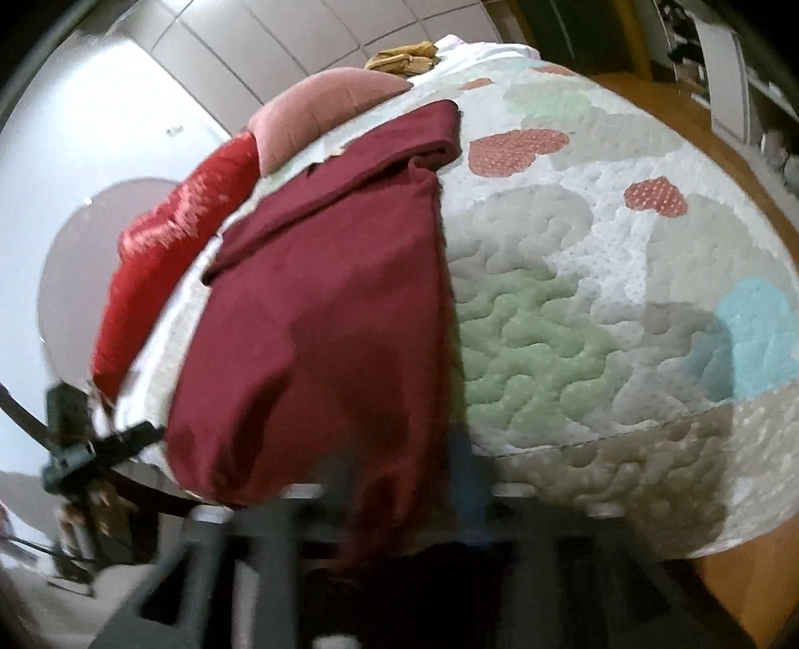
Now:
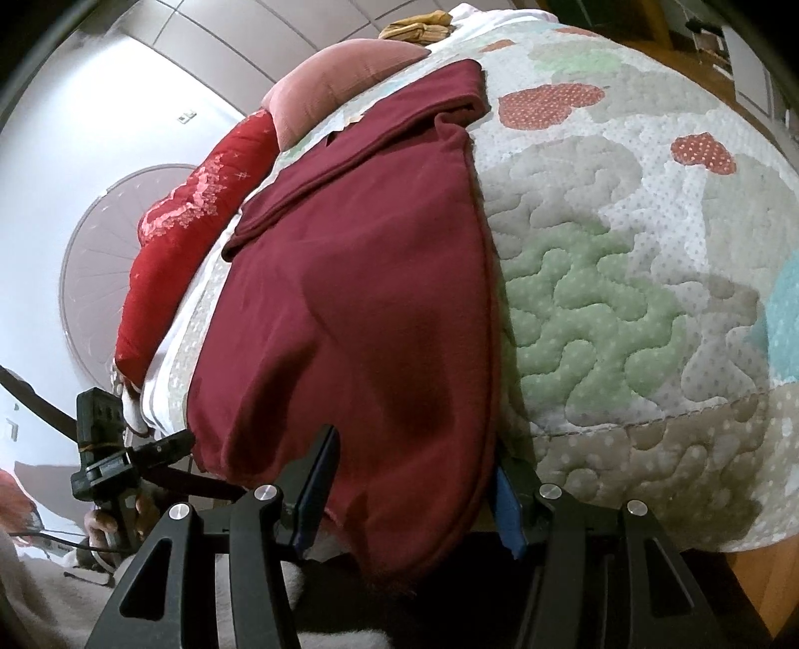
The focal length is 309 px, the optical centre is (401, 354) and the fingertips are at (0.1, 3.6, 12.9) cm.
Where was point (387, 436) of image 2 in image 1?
[355, 458]
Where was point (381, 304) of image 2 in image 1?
[350, 340]
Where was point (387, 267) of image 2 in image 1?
[356, 306]
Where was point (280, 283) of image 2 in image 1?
[258, 313]
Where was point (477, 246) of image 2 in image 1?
[435, 291]
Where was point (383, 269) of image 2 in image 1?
[355, 313]
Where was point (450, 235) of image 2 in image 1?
[413, 280]
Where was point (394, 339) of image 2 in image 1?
[362, 375]
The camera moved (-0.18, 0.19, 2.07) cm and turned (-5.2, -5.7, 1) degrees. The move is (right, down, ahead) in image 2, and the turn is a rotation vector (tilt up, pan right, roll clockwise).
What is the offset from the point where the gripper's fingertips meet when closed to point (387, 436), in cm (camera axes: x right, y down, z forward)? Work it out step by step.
Same point in image 1: (355, 458)
Lens distortion: too large to triangulate
Depth by eye: about 13.0 cm
Right of the camera = (x - centre x) * depth / focal length = (387 - 401) * 13.0 / 309 = -0.6 cm
Down from the camera = (y - centre y) * depth / focal length = (436 - 354) * 13.0 / 309 = 3.4 cm
From the fingertips = (right, down, depth) - fingertips = (-0.6, 3.4, 13.0) - (0.1, 3.6, 12.9) = (-0.7, -0.2, 0.1) cm
Between the fingers? yes
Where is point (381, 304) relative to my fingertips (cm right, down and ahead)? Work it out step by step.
Same point in image 1: (350, 340)
Lens distortion: small
With the camera's turn undone = (350, 340) rotated by (5.2, 5.7, -1) degrees = (380, 313)
Parallax in y = 313 - 304 = 9 px, too small to triangulate
Depth by eye: about 13.6 cm
Right of the camera = (x - centre x) * depth / focal length = (381 - 401) * 13.6 / 309 = -0.9 cm
Down from the camera = (y - centre y) * depth / focal length = (304 - 354) * 13.6 / 309 = -2.2 cm
From the fingertips = (right, down, depth) - fingertips = (-0.9, -2.2, 13.6) - (0.1, 3.6, 12.9) = (-1.0, -5.8, 0.7) cm
Between the fingers? no
